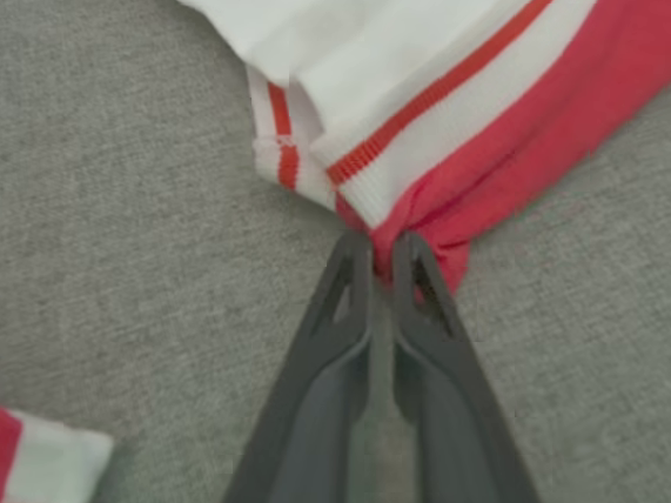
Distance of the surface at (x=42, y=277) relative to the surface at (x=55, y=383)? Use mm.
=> 22 mm
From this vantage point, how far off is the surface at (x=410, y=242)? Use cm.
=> 9.9 cm
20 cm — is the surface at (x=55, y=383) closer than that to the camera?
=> yes
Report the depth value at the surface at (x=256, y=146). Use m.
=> 0.117 m
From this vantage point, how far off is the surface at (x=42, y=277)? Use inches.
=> 4.4 in
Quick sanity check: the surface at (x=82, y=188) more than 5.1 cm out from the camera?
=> yes
